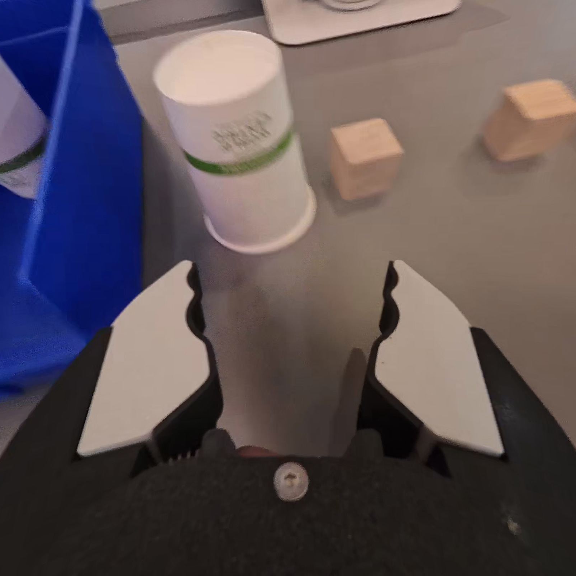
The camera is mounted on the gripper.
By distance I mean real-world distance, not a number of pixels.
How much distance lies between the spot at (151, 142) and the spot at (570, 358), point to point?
37.8cm
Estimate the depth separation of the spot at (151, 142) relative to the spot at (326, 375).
11.2cm
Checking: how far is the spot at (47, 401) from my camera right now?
6.8cm
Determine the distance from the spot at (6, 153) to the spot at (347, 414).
31.4cm
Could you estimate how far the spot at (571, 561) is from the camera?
4.4cm
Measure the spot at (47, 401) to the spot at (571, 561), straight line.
10.2cm
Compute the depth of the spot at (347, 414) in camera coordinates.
16.9cm
